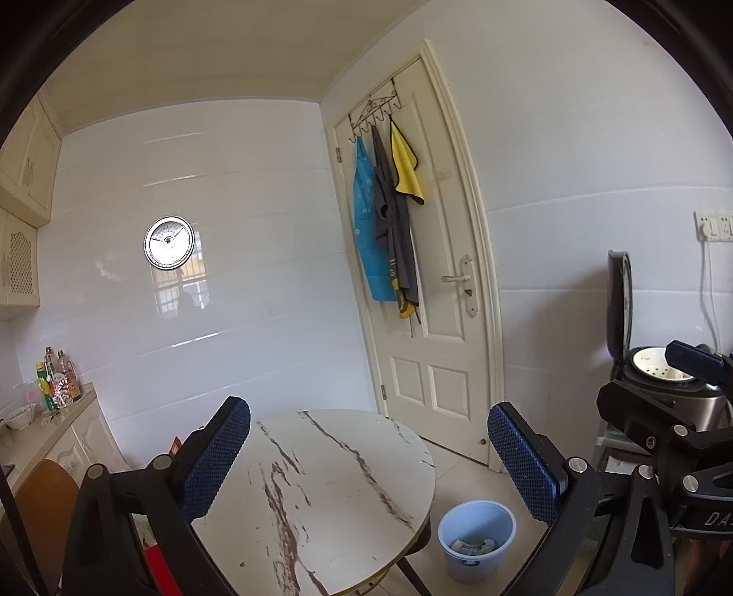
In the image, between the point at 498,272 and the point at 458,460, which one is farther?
the point at 458,460

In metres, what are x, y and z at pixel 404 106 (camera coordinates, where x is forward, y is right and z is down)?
(1.021, 0.152, -0.923)

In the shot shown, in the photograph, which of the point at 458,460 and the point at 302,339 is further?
the point at 302,339

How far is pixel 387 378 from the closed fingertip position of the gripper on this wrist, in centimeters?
155.7

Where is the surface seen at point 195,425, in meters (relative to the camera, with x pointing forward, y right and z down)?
(1.230, -0.903, 0.563)

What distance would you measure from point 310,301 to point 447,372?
82.6 centimetres

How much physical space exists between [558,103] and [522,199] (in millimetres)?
345

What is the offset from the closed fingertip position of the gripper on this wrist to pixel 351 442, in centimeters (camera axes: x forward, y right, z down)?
(36.9, -3.5, 19.8)

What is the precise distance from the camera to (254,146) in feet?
4.402

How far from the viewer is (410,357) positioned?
1.428 m

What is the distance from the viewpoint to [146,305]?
3.599 ft

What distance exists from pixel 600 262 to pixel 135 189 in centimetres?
192.9

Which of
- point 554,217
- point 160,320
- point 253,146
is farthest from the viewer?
point 253,146

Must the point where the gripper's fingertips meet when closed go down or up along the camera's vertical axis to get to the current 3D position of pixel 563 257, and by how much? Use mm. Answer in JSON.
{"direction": "up", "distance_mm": 203}

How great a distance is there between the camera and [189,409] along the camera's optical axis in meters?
1.215

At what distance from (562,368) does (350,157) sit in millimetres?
1458

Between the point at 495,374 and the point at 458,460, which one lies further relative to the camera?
the point at 458,460

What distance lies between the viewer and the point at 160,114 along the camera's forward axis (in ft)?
3.283

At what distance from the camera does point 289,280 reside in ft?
4.955

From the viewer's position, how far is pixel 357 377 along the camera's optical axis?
5.754 ft

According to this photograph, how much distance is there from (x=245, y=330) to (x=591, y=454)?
62.64 inches

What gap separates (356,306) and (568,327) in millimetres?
1229

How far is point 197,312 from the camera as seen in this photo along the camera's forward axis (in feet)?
4.103

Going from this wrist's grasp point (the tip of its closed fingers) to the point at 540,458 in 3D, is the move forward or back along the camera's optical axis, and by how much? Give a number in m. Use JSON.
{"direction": "back", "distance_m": 0.072}

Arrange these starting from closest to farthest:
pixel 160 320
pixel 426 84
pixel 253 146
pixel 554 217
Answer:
pixel 554 217 → pixel 426 84 → pixel 160 320 → pixel 253 146

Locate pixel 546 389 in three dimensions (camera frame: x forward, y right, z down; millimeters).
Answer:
(809, 582, 241)

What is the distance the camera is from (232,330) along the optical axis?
4.439 ft
